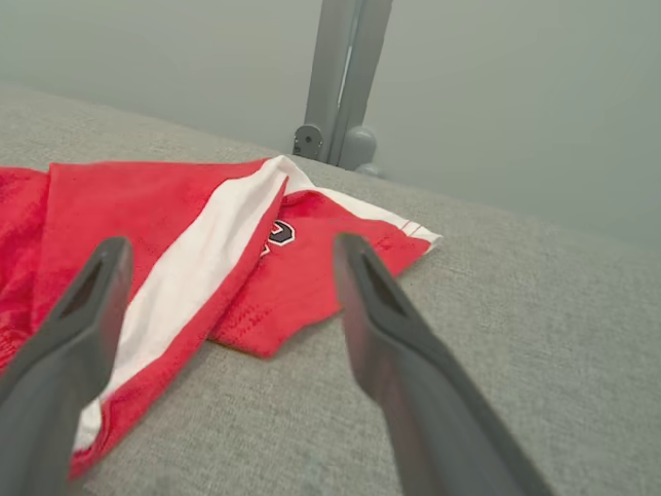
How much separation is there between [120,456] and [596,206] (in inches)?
20.75

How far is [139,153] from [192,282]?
0.133 m

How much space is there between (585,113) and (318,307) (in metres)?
0.400

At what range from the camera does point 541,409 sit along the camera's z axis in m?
0.209

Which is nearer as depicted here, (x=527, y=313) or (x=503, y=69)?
(x=527, y=313)

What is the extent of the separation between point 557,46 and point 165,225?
410 mm

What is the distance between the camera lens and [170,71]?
575mm

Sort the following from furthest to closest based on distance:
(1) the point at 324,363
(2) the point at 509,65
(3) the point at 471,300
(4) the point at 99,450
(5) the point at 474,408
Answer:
(2) the point at 509,65 → (3) the point at 471,300 → (1) the point at 324,363 → (4) the point at 99,450 → (5) the point at 474,408

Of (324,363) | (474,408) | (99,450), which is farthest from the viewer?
(324,363)

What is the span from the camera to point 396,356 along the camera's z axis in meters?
0.085

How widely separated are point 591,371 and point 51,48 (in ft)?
2.180

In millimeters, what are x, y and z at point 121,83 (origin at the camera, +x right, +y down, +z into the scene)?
(-265, -211, 601)

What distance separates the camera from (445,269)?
25.9 cm

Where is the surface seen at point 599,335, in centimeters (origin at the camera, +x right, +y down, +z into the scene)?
(11.2, 3.6, 24.8)

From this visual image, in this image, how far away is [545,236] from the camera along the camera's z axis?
30.2 centimetres

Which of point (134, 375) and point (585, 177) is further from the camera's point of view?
point (585, 177)

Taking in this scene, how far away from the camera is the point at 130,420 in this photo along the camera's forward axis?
6.35 inches

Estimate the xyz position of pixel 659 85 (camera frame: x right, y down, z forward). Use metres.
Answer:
(0.270, -0.137, 0.476)

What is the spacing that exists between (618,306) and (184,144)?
244 mm

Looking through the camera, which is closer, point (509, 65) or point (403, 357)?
point (403, 357)

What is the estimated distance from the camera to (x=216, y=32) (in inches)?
20.92

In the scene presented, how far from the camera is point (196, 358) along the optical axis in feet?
0.619

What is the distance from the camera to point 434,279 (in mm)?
252
